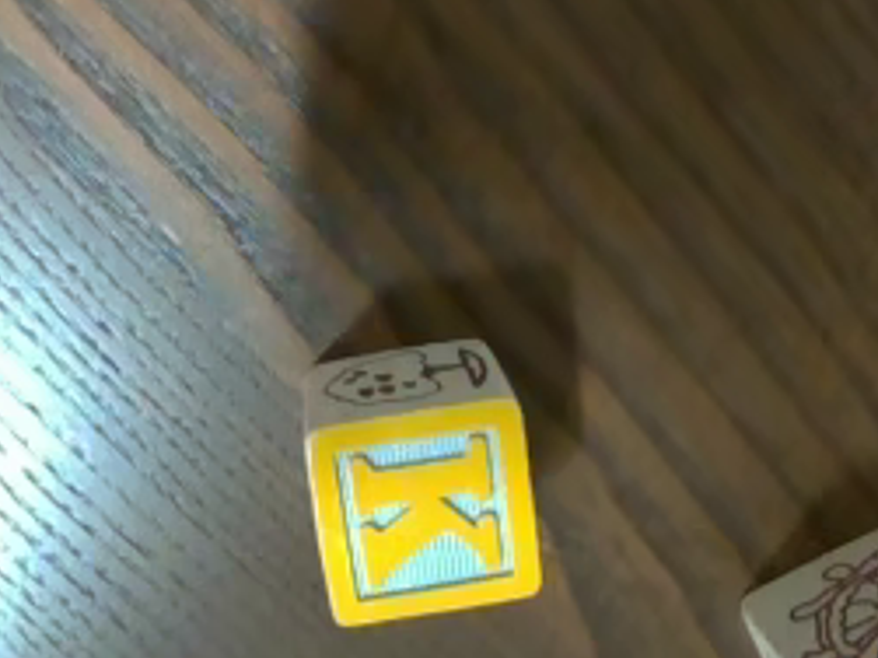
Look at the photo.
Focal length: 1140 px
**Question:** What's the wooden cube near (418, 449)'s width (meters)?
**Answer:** Somewhere near 0.029 meters.

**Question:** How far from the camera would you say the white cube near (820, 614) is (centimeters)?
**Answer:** About 18.3 centimeters.

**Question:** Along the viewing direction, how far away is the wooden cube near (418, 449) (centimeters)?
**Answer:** Depth: 15.4 centimeters.

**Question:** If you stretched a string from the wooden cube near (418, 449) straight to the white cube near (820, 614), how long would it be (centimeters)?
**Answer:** Roughly 7.9 centimeters in a straight line.

